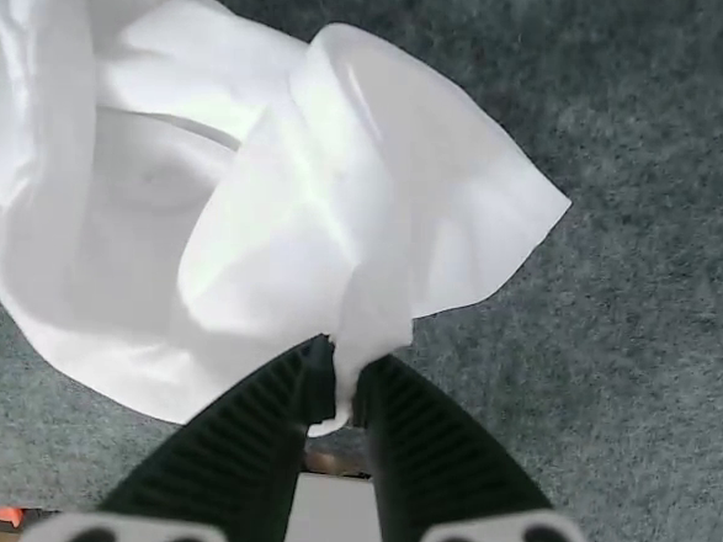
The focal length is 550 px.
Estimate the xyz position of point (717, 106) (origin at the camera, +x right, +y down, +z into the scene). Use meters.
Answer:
(0.113, -0.052, 0.172)

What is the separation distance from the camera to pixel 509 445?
24.7cm

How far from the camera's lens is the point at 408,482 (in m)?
0.091

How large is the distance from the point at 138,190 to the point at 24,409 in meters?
0.137

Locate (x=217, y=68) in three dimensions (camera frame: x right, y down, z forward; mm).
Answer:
(-41, -57, 158)

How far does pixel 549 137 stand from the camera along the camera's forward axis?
180 millimetres

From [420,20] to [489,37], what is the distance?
21mm

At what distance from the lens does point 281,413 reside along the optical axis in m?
0.106

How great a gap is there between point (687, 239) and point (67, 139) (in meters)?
0.209

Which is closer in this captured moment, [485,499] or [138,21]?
[485,499]

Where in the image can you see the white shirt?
(296, 213)

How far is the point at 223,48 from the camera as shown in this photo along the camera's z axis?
6.12 inches

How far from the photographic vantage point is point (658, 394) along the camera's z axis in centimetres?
23.0

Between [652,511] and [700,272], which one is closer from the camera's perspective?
[700,272]

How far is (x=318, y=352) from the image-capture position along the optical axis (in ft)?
0.409

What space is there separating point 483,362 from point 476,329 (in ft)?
0.054

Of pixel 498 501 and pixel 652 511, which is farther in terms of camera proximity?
pixel 652 511

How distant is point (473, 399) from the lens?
0.768ft
